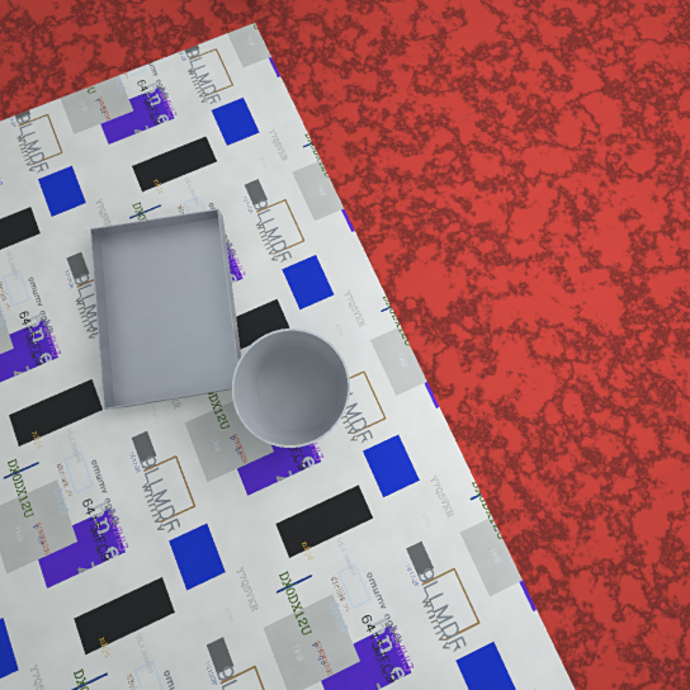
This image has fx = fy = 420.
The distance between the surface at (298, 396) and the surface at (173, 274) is 258mm.
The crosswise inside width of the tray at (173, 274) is 183mm.
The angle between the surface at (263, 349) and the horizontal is 85 degrees.
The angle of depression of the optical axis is 82 degrees.
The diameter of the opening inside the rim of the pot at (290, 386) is 136mm.
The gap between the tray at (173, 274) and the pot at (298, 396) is 9mm.
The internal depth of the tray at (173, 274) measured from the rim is 24mm.
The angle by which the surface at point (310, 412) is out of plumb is 90 degrees.
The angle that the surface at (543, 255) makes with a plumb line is 90 degrees.
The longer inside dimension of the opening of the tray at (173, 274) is 257mm.
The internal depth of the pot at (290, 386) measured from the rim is 91mm.
